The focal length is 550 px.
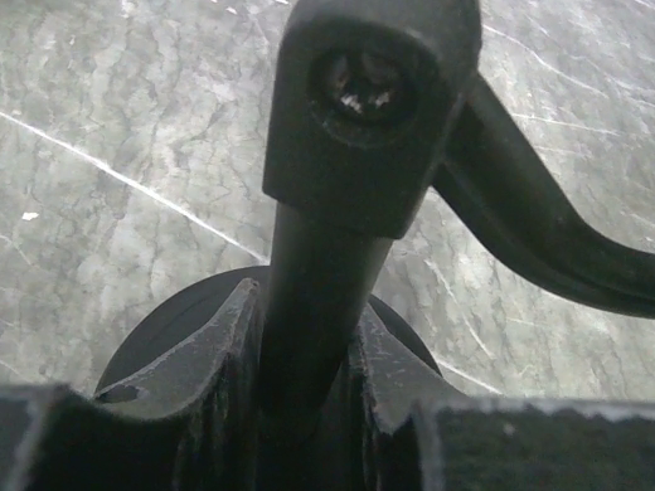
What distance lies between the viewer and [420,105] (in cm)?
5.8

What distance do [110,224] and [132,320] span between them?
0.041 metres

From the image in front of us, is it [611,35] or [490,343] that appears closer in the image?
[490,343]

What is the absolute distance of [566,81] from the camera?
322 millimetres

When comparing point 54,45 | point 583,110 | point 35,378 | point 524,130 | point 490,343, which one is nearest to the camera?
point 35,378

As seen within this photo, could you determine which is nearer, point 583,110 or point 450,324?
point 450,324

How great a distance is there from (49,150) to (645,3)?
427mm

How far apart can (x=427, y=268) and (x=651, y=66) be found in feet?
0.829

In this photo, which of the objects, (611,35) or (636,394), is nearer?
(636,394)

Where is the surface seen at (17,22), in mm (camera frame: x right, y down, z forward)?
(-147, -106, 254)

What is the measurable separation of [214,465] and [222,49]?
9.32 inches

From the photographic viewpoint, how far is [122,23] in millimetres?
269

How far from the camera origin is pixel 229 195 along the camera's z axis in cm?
22.3

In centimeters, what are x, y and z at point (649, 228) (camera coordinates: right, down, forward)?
(15.8, -0.8, 26.3)

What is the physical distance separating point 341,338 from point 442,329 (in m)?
0.117

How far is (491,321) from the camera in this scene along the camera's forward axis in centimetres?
21.4

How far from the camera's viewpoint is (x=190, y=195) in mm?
219

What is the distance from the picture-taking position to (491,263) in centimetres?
23.1

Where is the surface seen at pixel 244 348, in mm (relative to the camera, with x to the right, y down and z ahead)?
(-16, 20, 105)

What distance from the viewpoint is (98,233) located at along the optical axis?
0.658 ft

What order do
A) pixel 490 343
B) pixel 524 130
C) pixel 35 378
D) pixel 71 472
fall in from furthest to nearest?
pixel 524 130 > pixel 490 343 > pixel 35 378 > pixel 71 472

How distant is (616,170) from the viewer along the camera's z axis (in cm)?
28.3

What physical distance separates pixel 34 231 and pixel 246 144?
92mm
